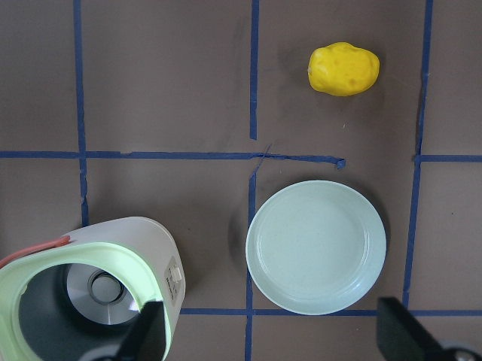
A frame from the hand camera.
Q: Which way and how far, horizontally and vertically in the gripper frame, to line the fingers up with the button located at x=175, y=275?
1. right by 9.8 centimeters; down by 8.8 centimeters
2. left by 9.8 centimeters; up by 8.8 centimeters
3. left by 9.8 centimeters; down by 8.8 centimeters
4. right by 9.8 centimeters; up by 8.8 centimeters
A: 3
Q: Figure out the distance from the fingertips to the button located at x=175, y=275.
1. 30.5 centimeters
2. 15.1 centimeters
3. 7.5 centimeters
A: 1
